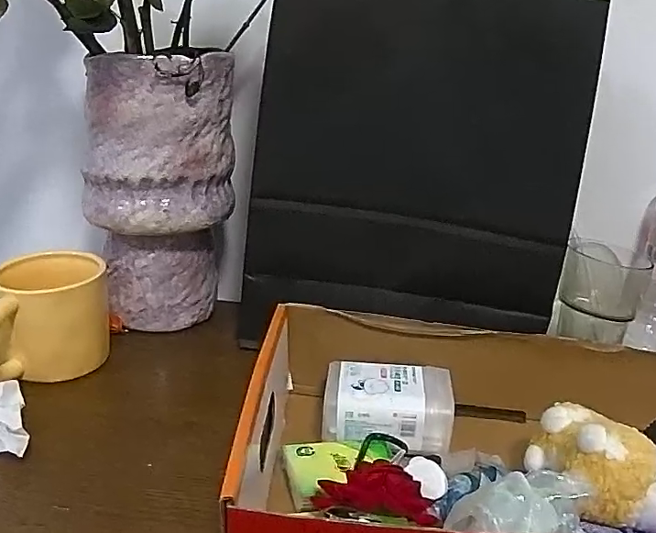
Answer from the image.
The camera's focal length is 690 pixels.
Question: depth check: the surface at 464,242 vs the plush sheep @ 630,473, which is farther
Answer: The surface at 464,242.

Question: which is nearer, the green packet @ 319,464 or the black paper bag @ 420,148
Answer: The green packet.

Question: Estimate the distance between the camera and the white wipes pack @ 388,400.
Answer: About 42.3cm.

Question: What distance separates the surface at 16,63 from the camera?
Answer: About 63.2cm.

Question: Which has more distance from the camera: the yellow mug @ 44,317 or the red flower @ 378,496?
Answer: The yellow mug.

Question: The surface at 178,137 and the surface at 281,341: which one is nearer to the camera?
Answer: The surface at 281,341.

